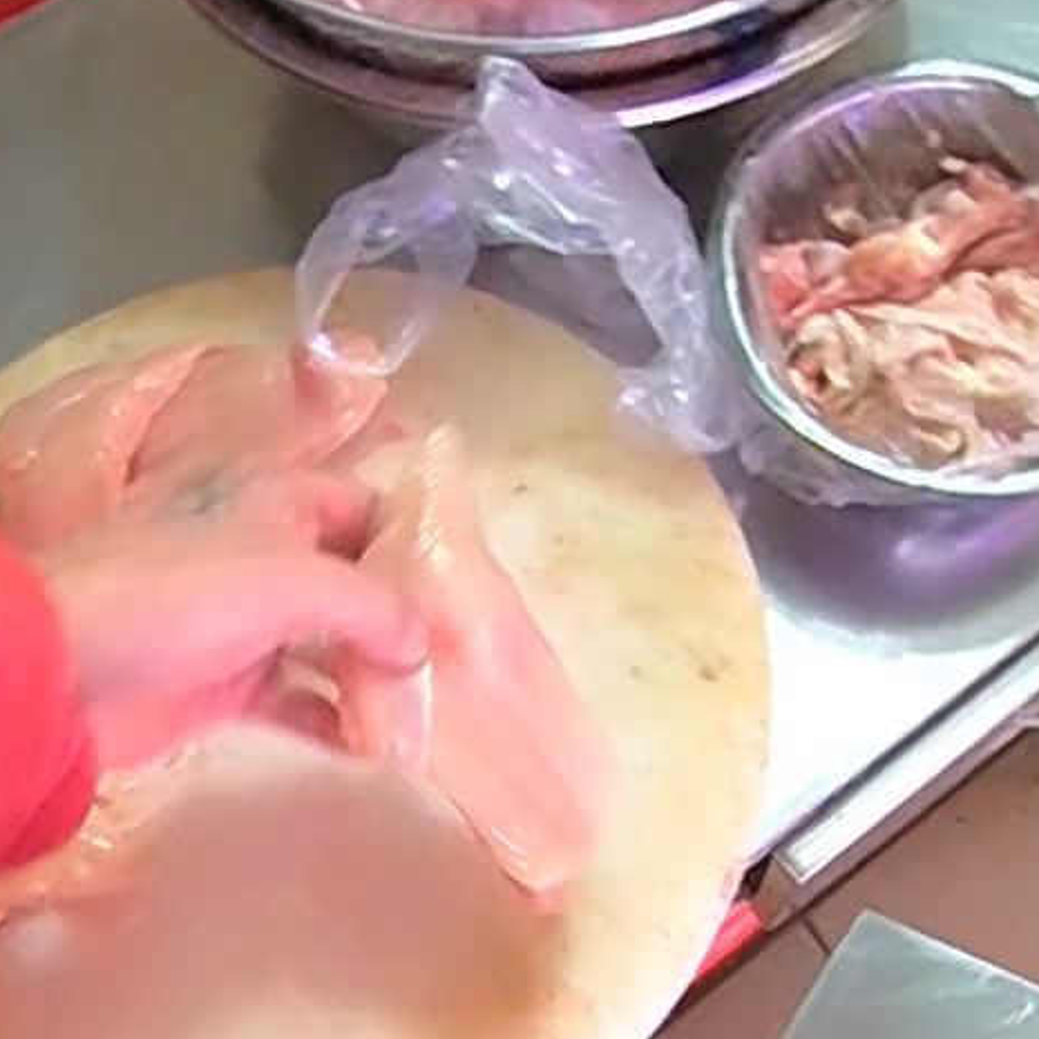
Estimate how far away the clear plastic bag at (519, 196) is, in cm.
50.7
